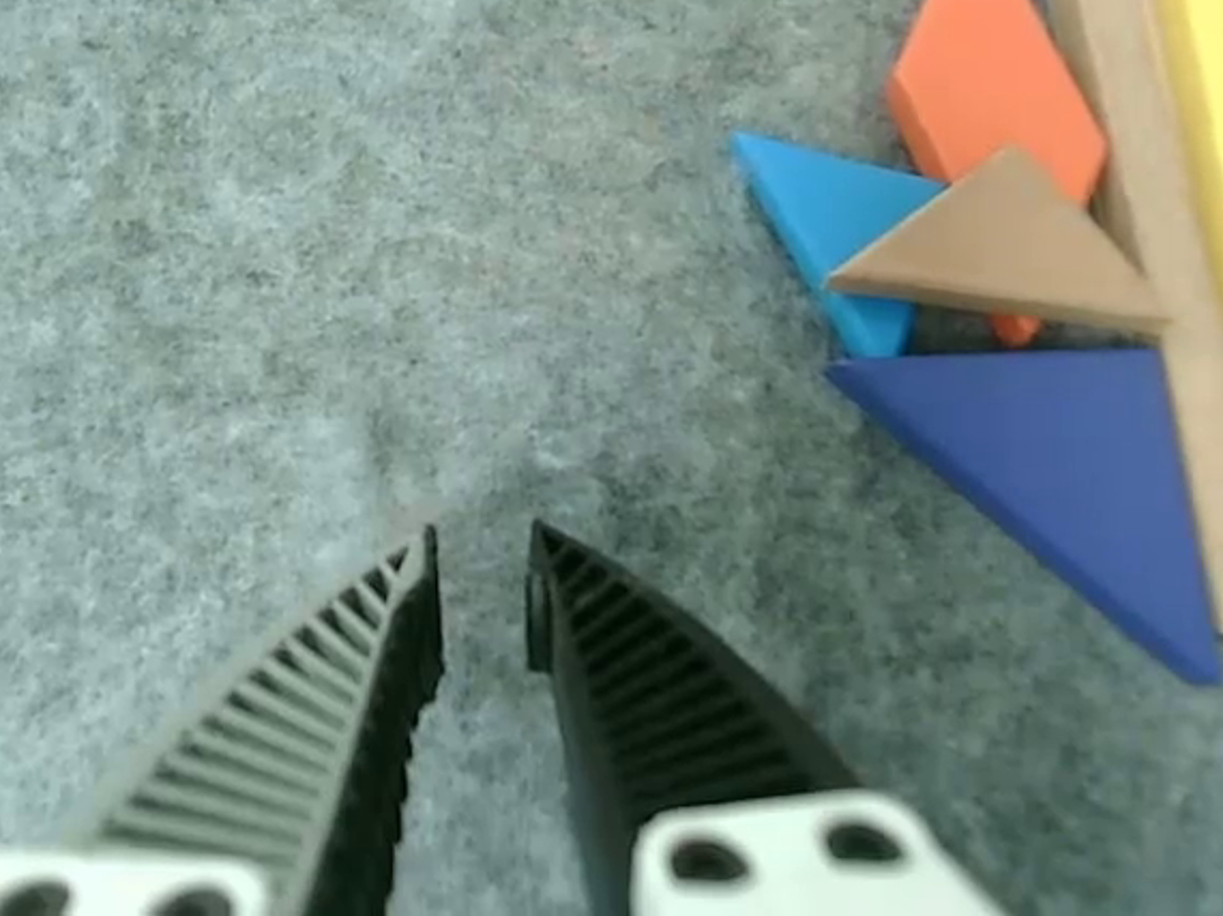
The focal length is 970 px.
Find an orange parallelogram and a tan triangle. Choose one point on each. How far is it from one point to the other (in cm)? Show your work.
Orange parallelogram: pixel (992, 67), depth: about 16.0 cm
Tan triangle: pixel (1003, 252), depth: about 14.4 cm
Gap across the image: about 3.3 cm
Depth gap = 16.0 - 14.4 = 1.6 cm
Straight-line distance = sqrt(gap across the image^2 + depth gap^2) = sqrt(3.3^2 + 1.6^2) = 3.7 cm
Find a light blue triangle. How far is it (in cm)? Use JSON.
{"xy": [820, 209], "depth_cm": 15.2}
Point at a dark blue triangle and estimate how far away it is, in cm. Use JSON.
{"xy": [1067, 453], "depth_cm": 14.1}
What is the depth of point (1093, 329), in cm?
15.1
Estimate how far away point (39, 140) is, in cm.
17.4
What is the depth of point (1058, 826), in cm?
13.2
